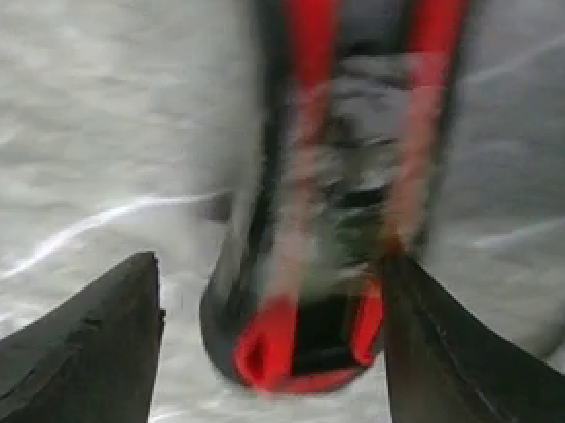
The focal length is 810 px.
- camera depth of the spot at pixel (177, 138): 5.9 in
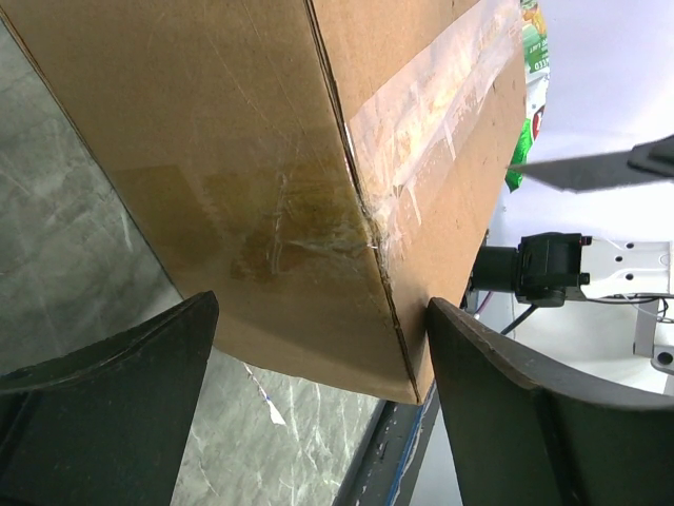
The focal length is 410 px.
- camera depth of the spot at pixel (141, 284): 6.5 in
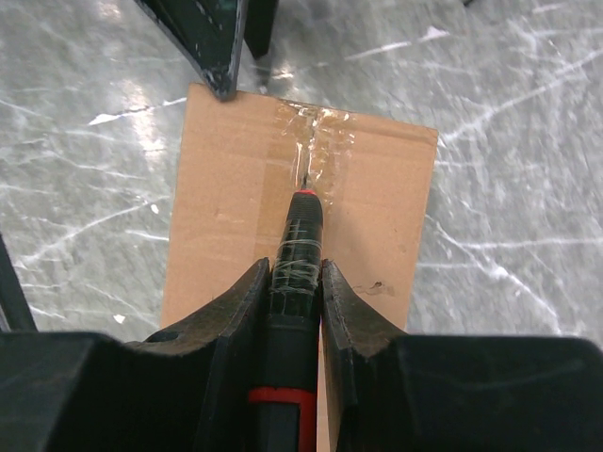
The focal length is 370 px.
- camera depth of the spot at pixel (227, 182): 9.0 in
